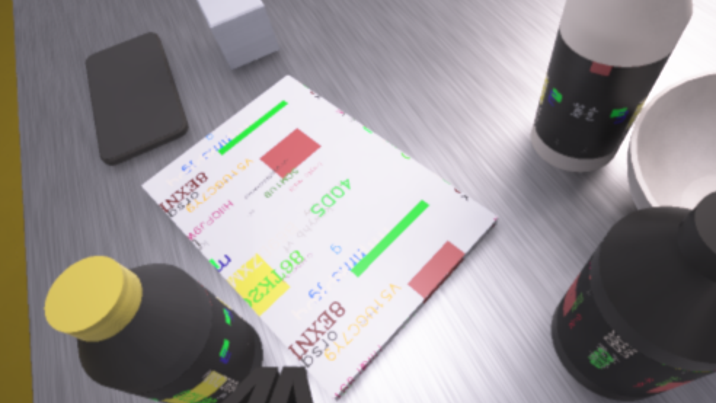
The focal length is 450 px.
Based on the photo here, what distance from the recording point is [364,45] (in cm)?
40.9

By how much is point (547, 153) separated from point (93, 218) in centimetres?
34.1

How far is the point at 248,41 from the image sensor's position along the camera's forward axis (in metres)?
0.402

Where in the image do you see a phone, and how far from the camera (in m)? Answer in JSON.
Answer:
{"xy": [134, 99], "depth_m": 0.404}

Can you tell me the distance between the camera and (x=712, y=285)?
0.145 metres

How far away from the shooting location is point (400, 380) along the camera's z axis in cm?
25.6

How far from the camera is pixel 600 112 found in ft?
0.843

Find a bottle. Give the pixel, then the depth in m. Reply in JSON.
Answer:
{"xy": [153, 332], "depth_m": 0.187}

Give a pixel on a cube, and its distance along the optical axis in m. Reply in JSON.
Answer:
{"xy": [239, 24], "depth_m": 0.386}

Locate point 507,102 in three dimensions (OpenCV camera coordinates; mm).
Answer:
(118, -79, 349)

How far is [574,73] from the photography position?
247 millimetres

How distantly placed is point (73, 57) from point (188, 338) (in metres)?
0.402

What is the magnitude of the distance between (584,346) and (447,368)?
7.7 centimetres

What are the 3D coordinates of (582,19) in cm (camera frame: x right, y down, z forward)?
(11.5, -9.3, 22.3)

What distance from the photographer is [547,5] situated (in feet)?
1.318

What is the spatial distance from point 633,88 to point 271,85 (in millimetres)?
282

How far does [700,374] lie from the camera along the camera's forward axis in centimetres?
17.0

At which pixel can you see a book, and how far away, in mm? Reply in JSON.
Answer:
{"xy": [320, 226], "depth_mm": 305}
